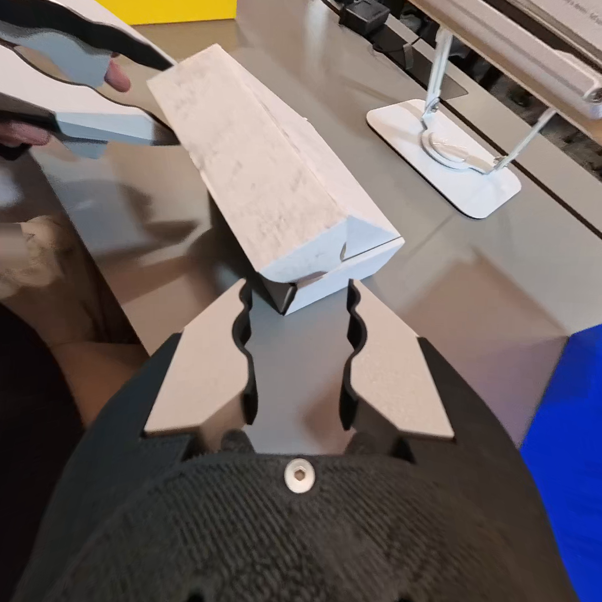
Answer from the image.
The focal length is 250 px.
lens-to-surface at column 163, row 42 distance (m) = 0.333
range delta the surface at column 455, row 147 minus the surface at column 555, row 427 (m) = 0.177
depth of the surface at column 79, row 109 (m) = 0.139
